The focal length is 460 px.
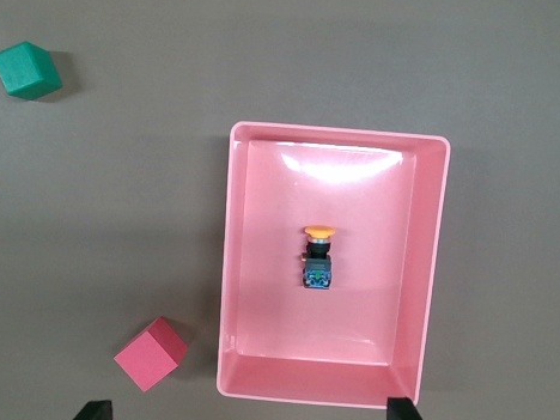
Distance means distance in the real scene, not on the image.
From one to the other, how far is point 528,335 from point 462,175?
0.787 feet

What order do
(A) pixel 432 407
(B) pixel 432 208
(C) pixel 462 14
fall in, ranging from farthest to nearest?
(A) pixel 432 407
(C) pixel 462 14
(B) pixel 432 208

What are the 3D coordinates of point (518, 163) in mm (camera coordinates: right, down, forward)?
(307, -60, 597)

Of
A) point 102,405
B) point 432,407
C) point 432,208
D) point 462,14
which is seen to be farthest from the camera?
point 432,407

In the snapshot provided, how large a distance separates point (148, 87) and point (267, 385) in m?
0.41

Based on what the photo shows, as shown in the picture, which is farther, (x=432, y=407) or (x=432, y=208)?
(x=432, y=407)

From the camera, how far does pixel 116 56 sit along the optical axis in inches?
23.73

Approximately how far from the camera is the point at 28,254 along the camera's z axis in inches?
24.90

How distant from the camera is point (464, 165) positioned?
1.967 ft

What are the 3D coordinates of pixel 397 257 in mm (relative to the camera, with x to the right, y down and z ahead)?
(157, 64, 613)

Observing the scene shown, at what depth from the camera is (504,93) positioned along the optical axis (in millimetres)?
589

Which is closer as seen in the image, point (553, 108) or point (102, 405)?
point (102, 405)

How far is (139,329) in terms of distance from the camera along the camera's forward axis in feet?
2.09

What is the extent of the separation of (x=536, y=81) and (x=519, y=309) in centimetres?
29.6

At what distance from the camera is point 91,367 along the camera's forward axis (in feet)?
2.12

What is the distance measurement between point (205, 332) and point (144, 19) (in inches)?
16.39

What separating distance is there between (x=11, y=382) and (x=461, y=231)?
26.28 inches

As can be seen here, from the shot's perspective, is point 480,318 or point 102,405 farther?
point 480,318

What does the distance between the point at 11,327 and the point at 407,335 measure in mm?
548

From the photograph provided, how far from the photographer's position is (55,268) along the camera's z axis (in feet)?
2.08

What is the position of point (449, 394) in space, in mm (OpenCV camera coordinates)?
(237, 258, 629)

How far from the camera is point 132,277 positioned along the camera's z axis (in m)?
0.63

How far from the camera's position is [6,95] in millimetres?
612
